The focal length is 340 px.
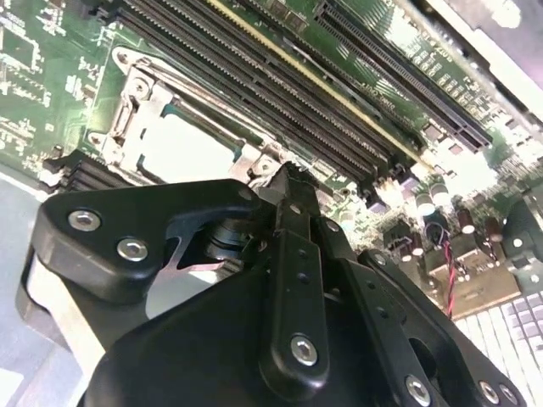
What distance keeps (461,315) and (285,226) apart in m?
0.130

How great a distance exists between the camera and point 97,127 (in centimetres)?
17.9

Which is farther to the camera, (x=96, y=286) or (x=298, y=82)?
(x=298, y=82)

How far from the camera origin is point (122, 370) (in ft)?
0.169

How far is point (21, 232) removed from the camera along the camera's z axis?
198 millimetres

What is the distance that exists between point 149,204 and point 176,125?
8.5 centimetres

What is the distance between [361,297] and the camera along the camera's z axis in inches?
3.31

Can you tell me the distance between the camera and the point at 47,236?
0.066 metres

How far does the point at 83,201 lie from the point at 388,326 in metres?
0.075

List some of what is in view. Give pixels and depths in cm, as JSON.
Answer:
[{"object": "cpu", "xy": [182, 148], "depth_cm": 16.9}]

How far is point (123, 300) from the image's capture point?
69 mm

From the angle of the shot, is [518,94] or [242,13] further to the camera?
[242,13]

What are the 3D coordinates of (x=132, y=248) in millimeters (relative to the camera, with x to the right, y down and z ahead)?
(-29, 10, 71)

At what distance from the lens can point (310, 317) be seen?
7.1 centimetres

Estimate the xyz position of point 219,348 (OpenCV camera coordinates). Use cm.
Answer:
(-0.9, 2.7, 6.2)

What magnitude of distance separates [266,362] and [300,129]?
116 millimetres

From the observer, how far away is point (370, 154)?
0.520ft

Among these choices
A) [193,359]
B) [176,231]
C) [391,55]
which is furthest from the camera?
[391,55]
